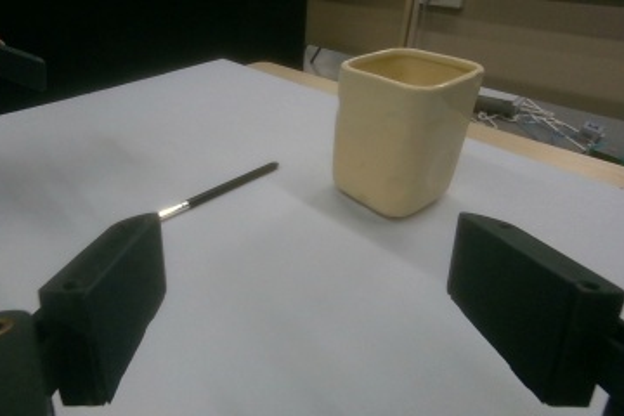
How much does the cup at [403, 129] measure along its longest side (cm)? close to 13.8 cm
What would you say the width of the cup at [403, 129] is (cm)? About 9.7 cm across.
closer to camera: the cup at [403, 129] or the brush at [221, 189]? The cup is the nearer one.
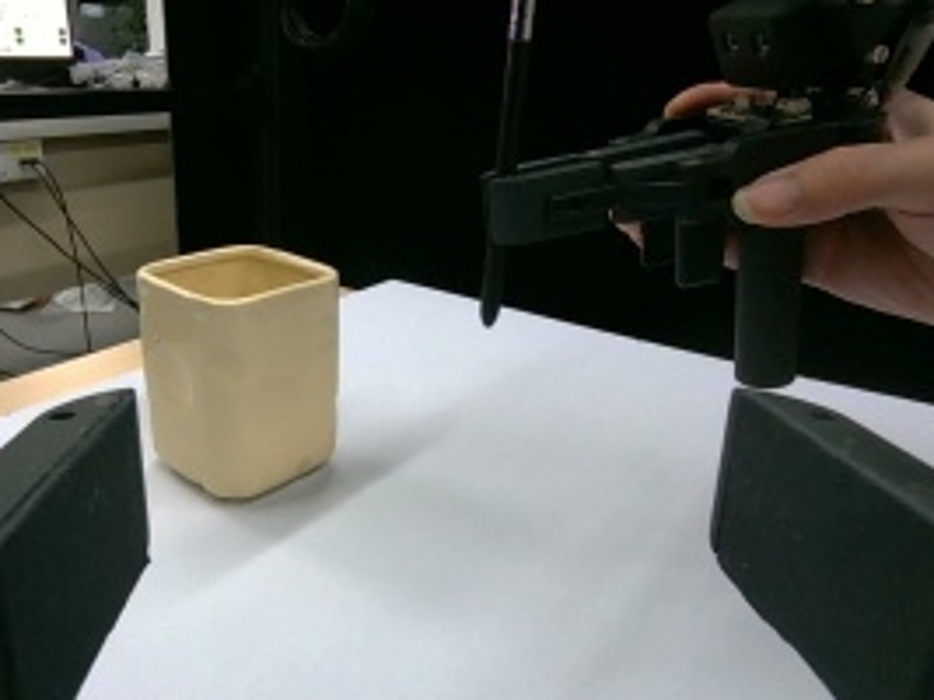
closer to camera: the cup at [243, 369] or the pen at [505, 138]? The pen is the nearer one.
